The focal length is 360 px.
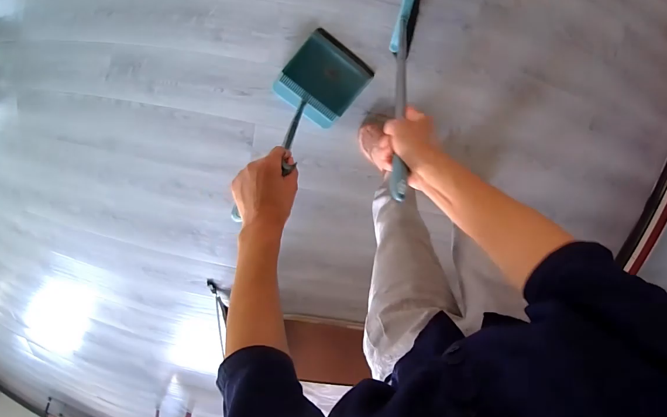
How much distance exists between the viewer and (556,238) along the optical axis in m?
0.316

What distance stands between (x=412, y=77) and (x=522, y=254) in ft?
2.867

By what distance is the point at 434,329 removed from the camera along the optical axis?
1.547ft

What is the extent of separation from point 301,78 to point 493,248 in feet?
2.803

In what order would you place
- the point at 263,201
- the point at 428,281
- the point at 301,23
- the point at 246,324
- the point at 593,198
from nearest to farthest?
the point at 246,324 < the point at 263,201 < the point at 428,281 < the point at 301,23 < the point at 593,198

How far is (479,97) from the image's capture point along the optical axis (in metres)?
1.082

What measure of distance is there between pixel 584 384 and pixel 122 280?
174.2 centimetres

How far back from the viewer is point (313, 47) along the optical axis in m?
1.014

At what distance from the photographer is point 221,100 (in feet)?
3.652

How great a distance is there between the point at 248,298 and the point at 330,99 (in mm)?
803

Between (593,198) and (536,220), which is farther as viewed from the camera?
(593,198)

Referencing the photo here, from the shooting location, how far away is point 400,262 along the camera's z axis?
2.220 ft

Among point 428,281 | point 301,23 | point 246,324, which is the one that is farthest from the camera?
point 301,23

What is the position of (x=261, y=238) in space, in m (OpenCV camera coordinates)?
(-0.087, 0.036, 0.425)

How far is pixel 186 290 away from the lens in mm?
1469

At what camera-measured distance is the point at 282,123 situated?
43.46 inches

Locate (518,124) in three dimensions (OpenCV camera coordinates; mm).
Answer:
(641, -300, 1121)

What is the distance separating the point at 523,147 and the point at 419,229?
0.686 meters

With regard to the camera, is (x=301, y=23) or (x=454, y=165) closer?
(x=454, y=165)

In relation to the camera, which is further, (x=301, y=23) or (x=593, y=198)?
(x=593, y=198)

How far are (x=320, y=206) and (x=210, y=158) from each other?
1.404 feet

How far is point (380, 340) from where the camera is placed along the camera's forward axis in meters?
0.572

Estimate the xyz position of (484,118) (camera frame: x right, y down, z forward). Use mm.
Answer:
(502, -310, 1113)
